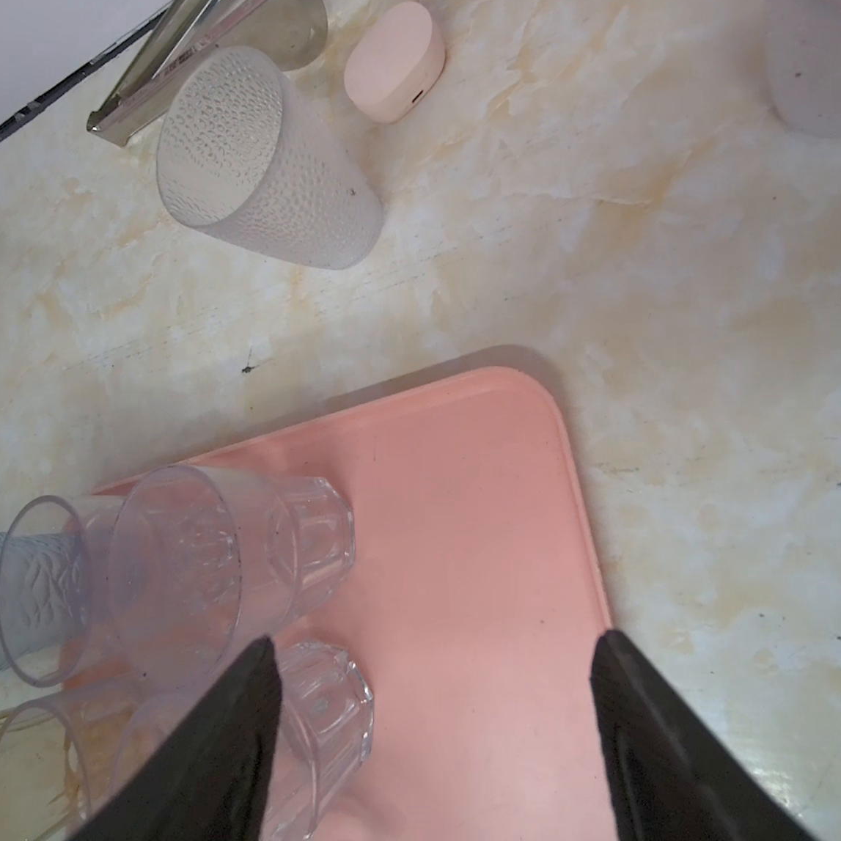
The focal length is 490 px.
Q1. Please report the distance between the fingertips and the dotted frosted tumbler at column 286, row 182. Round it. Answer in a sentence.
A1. The gap is 18 cm.

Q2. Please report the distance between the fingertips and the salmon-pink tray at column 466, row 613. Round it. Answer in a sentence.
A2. The gap is 16 cm.

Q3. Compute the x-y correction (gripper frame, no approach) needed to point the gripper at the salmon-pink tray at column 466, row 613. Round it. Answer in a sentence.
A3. Move the gripper 2 cm to the right and 12 cm down.

